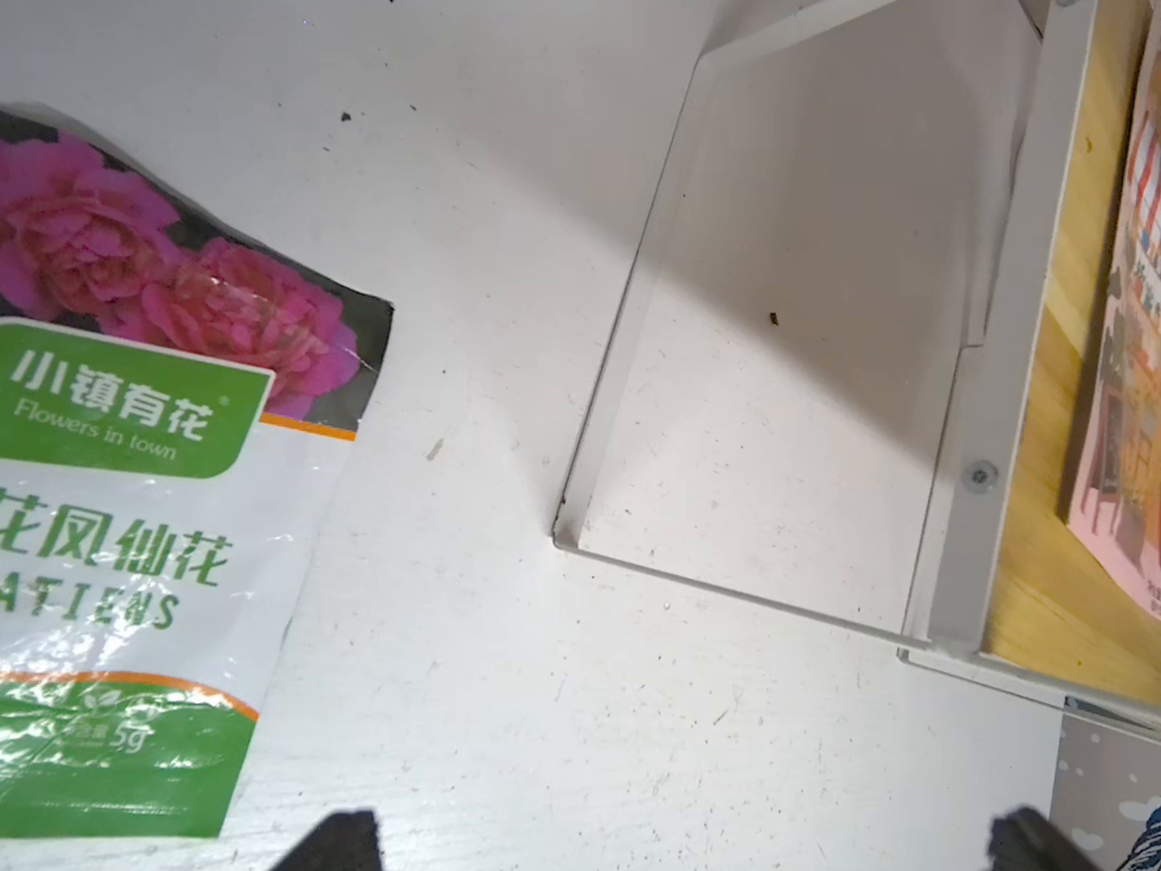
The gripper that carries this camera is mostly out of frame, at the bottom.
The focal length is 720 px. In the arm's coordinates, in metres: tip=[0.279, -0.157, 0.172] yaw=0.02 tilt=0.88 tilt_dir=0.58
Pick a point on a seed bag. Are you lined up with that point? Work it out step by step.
Seed bag: at (96, 390)
Spot straight below the gripper: (288, 602)
Gap right in the image ≈ -0.041 m
Gap up in the image ≈ 0.056 m
Image right, in the arm's axes = (cos(yaw), sin(yaw)) = (cos(0.02), sin(0.02)) = (1.000, 0.020)
Image up, in the arm's axes = (-sin(yaw), cos(yaw)) = (-0.020, 1.000)
Move = gap right × image right + gap up × image up = -0.041 × (1.000, 0.020) + 0.056 × (-0.020, 1.000) = (-0.042, 0.055) m
Goal = tip + move = (0.279, -0.157) + (-0.042, 0.055) = (0.237, -0.102) m
Distance to move = √((-0.042)² + 0.055²) = 0.069 m
Lined up (within 0.02 m)? 0.069 ≥ 0.02, so no
